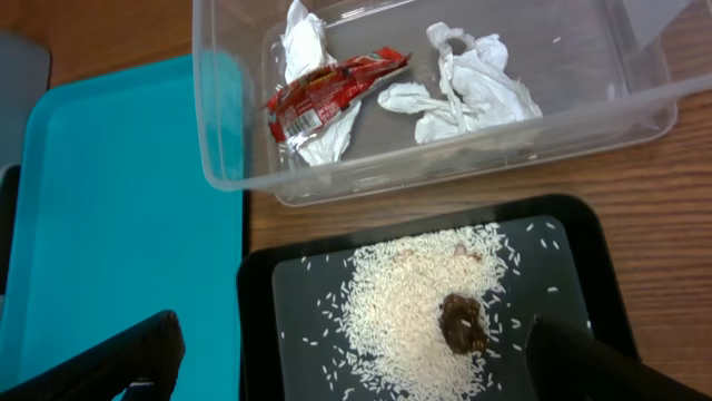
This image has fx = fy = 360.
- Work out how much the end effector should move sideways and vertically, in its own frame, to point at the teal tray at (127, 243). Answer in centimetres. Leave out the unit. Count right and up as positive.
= (-24.5, -13.3)
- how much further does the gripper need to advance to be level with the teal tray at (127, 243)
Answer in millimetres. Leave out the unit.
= 259
